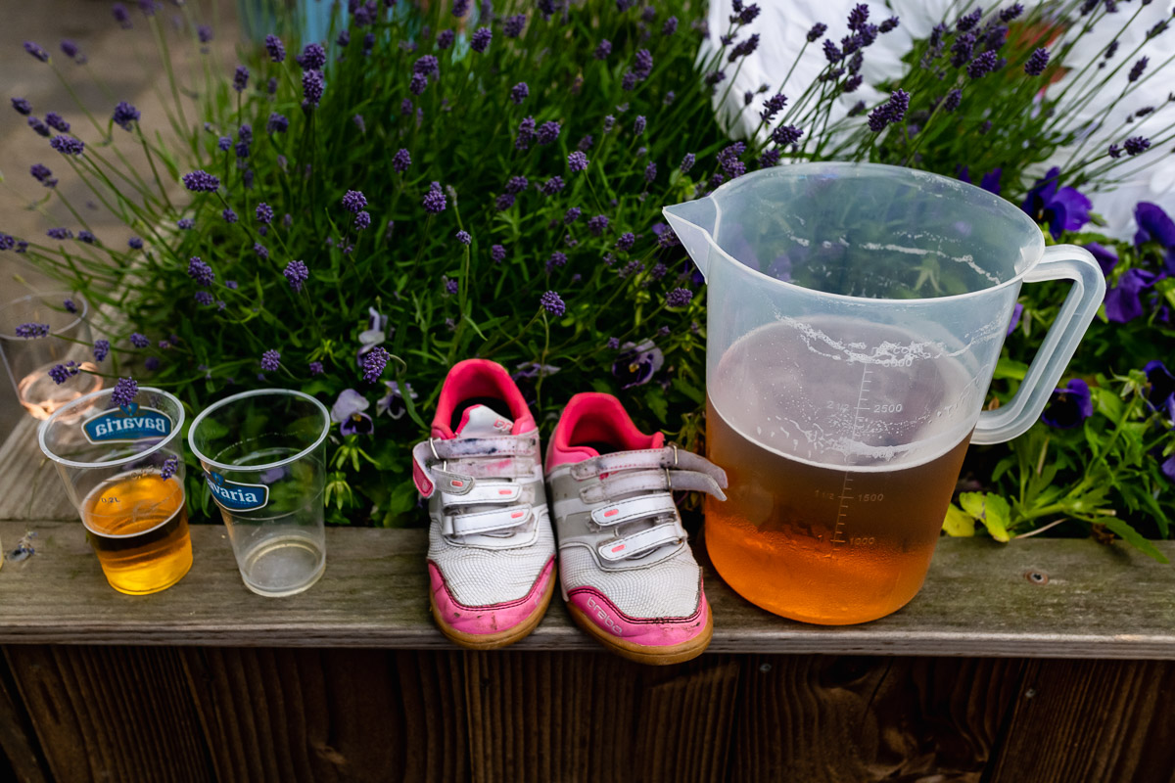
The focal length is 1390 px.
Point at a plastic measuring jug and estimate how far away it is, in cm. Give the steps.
Location: (858, 371)
Edges: (791, 614), (915, 170)
Apparent span = √((915 − 791)² + (614 − 170)²) = 461 px
Real span ≈ 22.5 cm
Depth = focal length × real span ÷ apparent span = 1390 × 22.5 ÷ 461 = 67.8 cm
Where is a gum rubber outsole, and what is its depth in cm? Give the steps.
Location: (646, 649)
Edges: (571, 618), (709, 646)
Apparent span = √((709 − 571)² + (646 − 618)²) = 141 px
Real span ≈ 6.9 cm
Depth = focal length × real span ÷ apparent span = 1390 × 6.9 ÷ 141 = 68.0 cm
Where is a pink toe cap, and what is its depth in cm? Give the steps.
Location: (639, 624)
Edges: (569, 601), (704, 630)
Apparent span = √((704 − 569)² + (630 − 601)²) = 138 px
Real span ≈ 6.8 cm
Depth = focal length × real span ÷ apparent span = 1390 × 6.8 ÷ 138 = 68.5 cm
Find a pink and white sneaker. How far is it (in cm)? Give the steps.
Location: (486, 510)
Edges: (476, 359), (493, 648)
Apparent span = √((493 − 476)² + (648 − 359)²) = 289 px
Real span ≈ 14.8 cm
Depth = focal length × real span ÷ apparent span = 1390 × 14.8 ÷ 289 = 71.2 cm
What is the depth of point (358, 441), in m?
0.790
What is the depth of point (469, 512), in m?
0.711
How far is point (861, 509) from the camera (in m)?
0.670
